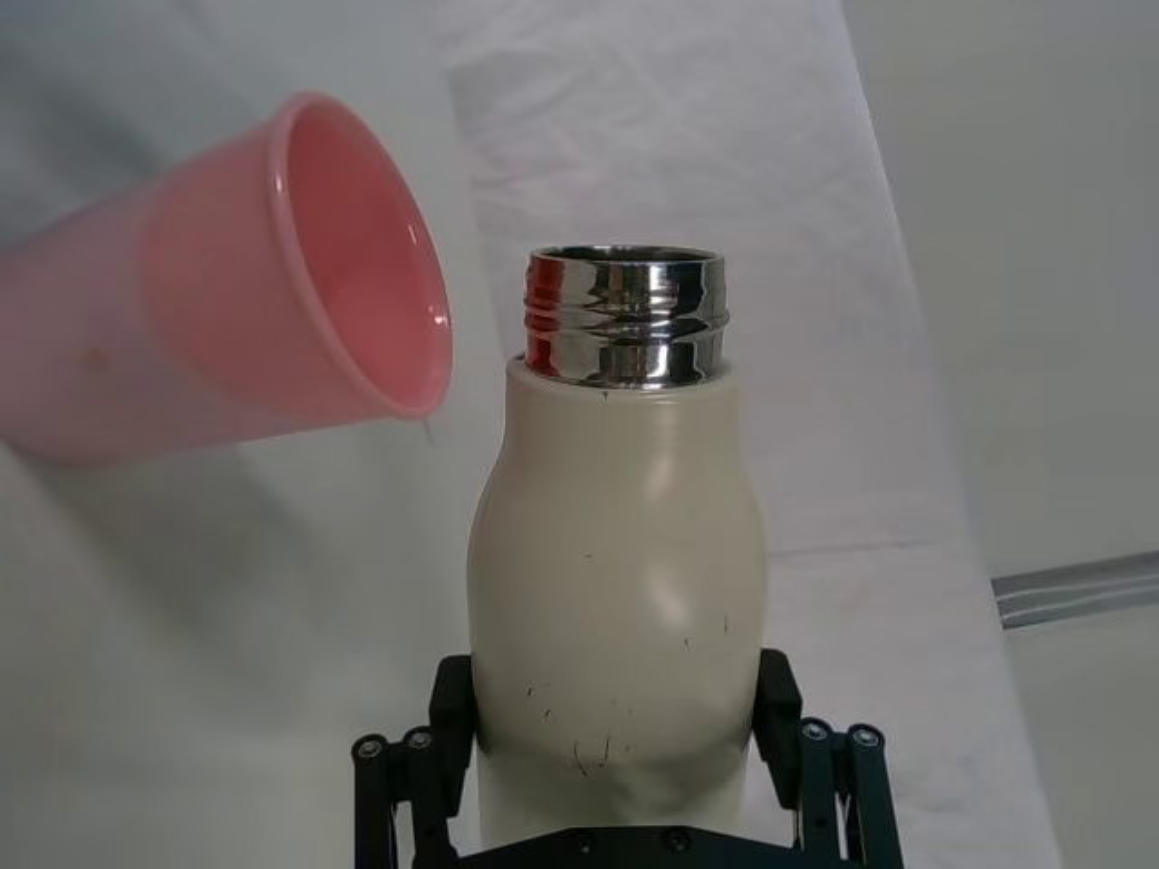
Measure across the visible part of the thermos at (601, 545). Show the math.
Physical span: about 6.1 cm
Opposite edges: (469, 545), (763, 545)
Span in pixels = 763 - 469 = 294 px
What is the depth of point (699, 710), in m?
0.144
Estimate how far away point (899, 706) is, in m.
0.528
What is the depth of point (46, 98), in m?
0.181
